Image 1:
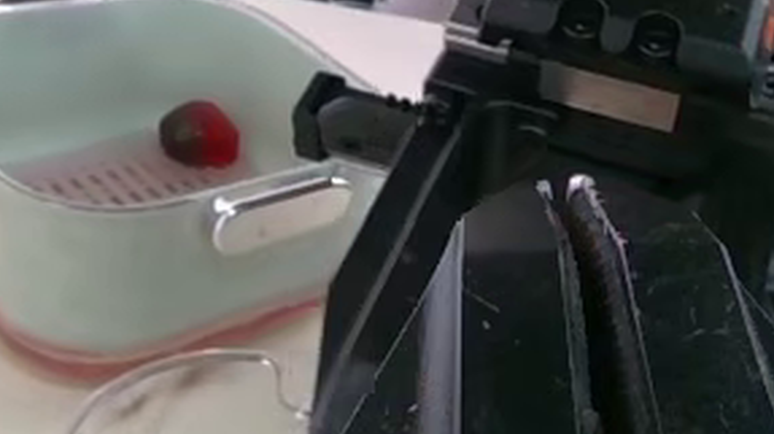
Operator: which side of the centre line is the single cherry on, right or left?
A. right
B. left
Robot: B
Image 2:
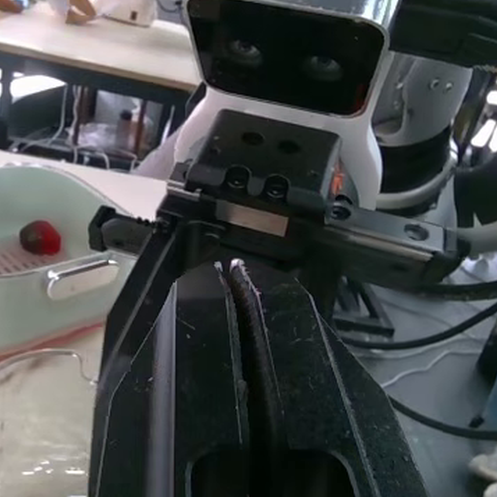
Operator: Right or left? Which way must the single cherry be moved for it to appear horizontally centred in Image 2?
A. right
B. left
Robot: A
